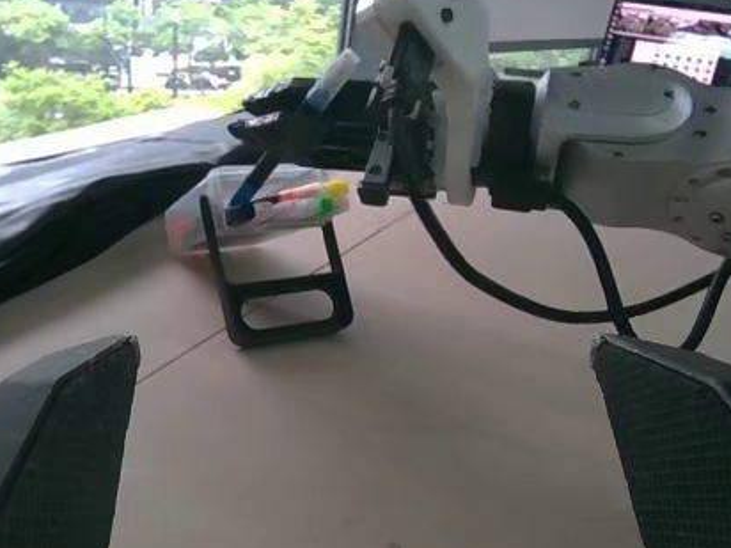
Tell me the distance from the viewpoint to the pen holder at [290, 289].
About 41.0 centimeters from the camera.
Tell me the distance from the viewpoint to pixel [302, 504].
About 28.7 centimeters from the camera.
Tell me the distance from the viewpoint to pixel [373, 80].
About 32.8 centimeters from the camera.
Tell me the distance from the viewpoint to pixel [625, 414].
About 9.6 centimeters from the camera.
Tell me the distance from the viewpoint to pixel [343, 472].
About 31.0 centimeters from the camera.
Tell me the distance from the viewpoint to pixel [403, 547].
About 27.5 centimeters from the camera.
